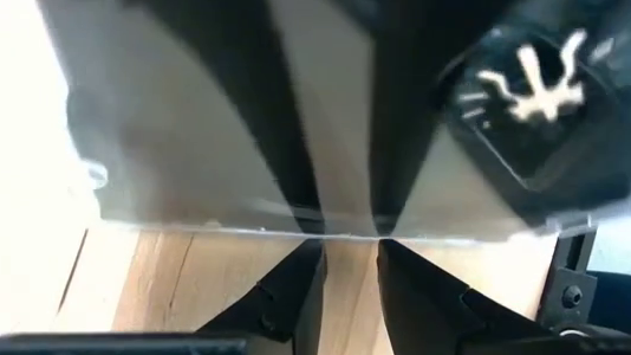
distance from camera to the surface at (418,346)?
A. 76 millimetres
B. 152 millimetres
A.
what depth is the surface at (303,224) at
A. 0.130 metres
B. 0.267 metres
A.
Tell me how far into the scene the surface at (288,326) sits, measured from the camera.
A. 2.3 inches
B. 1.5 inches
A.
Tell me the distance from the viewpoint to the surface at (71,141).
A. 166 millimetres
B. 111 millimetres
B.
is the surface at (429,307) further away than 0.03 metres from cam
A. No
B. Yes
B.
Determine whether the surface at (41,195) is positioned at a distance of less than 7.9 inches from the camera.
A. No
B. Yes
B.
